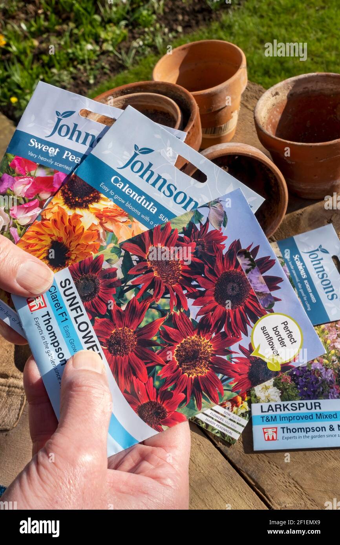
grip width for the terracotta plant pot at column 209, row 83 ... 4.7 inches.
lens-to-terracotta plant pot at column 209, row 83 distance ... 27.6 inches.
